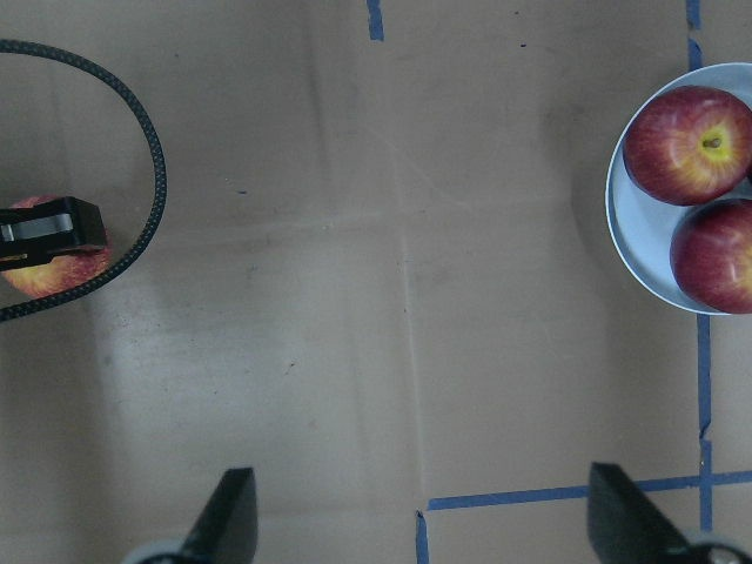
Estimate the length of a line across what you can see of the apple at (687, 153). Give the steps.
Real size ≈ 7.7 cm
Edges: (687, 86), (687, 205)
Apparent size = 205 − 86 = 119 px
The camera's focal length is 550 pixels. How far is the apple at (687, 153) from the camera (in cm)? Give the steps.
Depth = focal length × real size / apparent size = 550 × 7.7 / 119 = 35.6 cm
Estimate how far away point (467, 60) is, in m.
0.406
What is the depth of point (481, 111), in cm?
41.1
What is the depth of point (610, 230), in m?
0.402
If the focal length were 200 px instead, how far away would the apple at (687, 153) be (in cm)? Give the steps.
Depth = focal length × real size / apparent size = 200 × 7.7 / 119 = 12.9 cm
